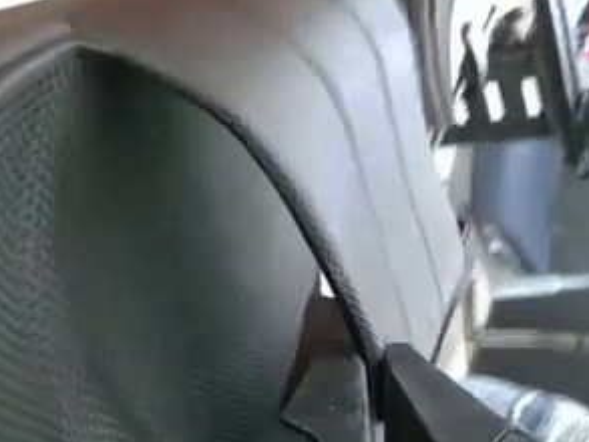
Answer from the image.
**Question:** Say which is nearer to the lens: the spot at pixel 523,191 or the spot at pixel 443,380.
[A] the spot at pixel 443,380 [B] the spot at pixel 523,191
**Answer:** [A]

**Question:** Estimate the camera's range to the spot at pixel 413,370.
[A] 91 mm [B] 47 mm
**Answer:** [A]

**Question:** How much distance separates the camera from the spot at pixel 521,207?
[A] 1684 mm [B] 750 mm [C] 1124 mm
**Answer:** [A]

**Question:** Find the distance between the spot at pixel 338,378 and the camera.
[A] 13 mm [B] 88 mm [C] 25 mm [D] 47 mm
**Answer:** [B]

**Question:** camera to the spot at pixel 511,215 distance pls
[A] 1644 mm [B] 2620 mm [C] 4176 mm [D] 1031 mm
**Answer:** [A]

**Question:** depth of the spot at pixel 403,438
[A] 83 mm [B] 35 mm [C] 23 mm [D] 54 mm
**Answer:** [A]

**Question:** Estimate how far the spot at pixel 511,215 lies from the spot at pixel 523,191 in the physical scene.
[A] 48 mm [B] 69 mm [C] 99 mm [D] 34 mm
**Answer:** [C]

